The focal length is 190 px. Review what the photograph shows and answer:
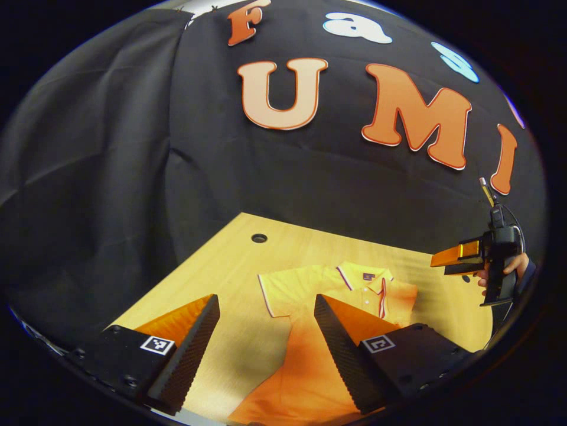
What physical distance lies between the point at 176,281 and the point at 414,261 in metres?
0.773

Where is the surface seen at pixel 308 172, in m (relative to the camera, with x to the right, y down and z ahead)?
(0.084, -0.153, 0.617)

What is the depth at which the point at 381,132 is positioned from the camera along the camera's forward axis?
1.542 ft

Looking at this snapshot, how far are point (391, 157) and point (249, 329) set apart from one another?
2.104 ft

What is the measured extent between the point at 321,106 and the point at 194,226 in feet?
2.408

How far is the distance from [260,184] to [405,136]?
543 millimetres

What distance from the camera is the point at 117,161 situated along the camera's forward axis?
43.5 centimetres

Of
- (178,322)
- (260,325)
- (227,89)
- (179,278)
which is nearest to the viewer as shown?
(178,322)

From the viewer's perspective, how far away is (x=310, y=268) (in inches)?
20.19

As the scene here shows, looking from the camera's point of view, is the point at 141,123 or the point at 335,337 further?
the point at 141,123

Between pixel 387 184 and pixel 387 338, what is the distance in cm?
59.0

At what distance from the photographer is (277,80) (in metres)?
0.480

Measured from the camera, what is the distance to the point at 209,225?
2.555ft

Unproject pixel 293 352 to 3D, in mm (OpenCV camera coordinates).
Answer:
(27, 284, 252)

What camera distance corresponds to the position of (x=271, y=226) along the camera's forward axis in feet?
2.325

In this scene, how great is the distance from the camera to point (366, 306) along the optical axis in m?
0.384

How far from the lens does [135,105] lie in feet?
1.367

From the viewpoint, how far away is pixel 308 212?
69.2 cm

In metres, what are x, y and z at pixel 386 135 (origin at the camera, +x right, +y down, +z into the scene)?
(0.319, -0.264, 0.469)

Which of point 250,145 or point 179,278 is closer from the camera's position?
point 179,278

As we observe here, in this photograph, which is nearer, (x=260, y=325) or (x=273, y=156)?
(x=260, y=325)

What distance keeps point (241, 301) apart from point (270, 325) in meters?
0.093

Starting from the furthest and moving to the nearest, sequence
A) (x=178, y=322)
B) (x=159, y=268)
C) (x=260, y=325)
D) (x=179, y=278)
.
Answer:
1. (x=159, y=268)
2. (x=179, y=278)
3. (x=260, y=325)
4. (x=178, y=322)
